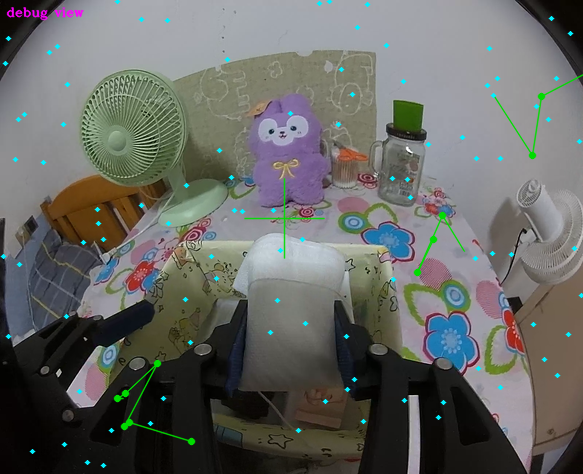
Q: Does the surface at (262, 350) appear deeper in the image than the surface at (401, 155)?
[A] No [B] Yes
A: [A] No
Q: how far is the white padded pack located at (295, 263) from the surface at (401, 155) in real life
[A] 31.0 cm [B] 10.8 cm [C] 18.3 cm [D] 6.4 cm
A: [A] 31.0 cm
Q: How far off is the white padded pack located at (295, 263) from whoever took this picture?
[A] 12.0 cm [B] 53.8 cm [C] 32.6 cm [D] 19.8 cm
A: [A] 12.0 cm
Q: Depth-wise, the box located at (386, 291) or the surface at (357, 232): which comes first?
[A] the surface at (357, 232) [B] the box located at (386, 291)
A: [B] the box located at (386, 291)
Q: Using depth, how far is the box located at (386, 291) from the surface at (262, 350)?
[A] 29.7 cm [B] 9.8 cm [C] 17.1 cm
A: [B] 9.8 cm
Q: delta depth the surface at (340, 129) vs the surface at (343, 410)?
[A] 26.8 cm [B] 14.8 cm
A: [A] 26.8 cm
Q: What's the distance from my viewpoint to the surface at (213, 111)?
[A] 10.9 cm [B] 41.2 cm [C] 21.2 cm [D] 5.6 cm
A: [B] 41.2 cm
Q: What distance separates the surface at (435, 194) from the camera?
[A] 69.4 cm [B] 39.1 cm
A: [B] 39.1 cm
